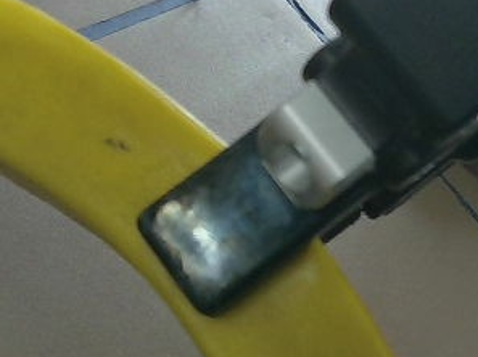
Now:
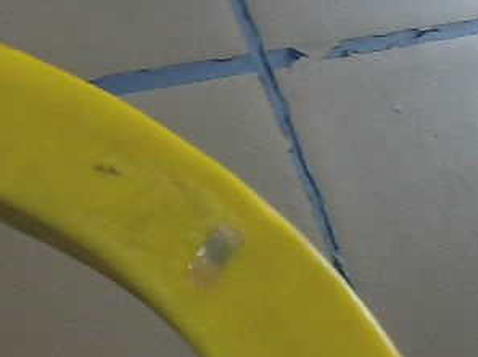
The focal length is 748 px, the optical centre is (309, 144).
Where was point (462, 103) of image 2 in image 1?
hidden
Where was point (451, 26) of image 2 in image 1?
hidden
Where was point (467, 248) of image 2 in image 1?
[118, 273]
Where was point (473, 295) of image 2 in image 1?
[135, 319]
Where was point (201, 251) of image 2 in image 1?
moved
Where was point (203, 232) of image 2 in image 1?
moved
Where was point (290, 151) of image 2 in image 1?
out of view
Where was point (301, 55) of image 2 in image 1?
out of view
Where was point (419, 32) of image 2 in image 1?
hidden
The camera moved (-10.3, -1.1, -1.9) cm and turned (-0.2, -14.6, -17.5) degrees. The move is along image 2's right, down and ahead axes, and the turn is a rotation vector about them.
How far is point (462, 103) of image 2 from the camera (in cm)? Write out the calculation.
Match in image 1: hidden, so can't triangulate
Depth by eye ~ 45.9 cm
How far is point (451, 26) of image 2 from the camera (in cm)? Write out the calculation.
Match in image 1: hidden, so can't triangulate
Depth by eye ~ 47.9 cm
